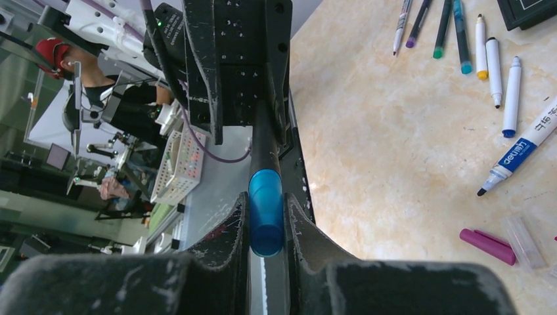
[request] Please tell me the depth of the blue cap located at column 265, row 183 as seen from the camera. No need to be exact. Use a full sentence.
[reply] The range from the camera to the blue cap located at column 265, row 183 is 13 cm.
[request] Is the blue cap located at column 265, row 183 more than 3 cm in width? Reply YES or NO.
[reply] NO.
